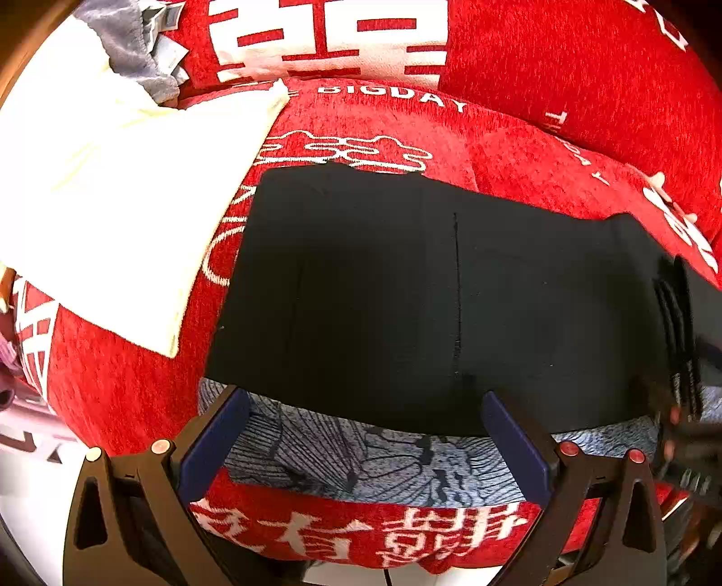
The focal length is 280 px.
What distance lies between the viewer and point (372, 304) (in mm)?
129

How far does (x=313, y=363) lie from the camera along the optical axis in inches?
4.64

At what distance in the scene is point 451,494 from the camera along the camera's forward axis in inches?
4.00

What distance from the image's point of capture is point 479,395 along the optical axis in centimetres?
12.0

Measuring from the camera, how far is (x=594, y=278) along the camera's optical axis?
0.467 feet

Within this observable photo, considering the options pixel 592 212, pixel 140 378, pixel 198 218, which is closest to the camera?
pixel 140 378

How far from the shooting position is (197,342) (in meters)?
0.14

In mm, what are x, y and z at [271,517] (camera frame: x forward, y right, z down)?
(120, -52, 120)

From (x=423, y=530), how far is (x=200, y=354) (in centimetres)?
16.5

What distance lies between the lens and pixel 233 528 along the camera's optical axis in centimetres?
11.5

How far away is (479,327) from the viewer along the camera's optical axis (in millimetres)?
132

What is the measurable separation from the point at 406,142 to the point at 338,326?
209mm

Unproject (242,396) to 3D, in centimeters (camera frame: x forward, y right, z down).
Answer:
(10.3, -4.9, 3.6)

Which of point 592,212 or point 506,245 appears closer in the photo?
point 506,245

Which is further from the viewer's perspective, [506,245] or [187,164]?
[187,164]

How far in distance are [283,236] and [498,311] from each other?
0.12m

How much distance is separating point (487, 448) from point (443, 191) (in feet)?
0.48
